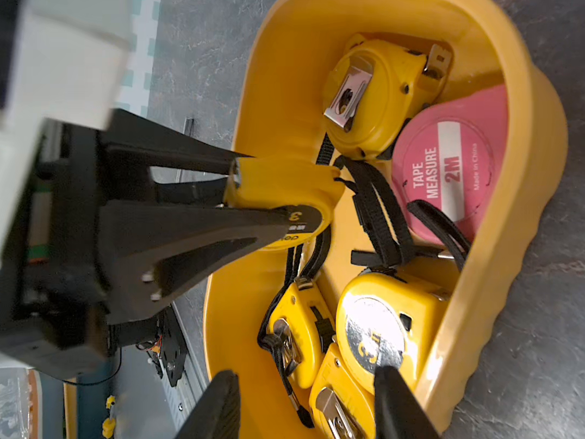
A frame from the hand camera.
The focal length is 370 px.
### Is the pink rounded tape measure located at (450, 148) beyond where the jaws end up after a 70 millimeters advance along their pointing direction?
yes

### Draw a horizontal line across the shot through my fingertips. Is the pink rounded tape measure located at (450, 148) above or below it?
above

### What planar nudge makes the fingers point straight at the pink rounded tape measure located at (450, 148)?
61 millimeters right, then 34 millimeters up

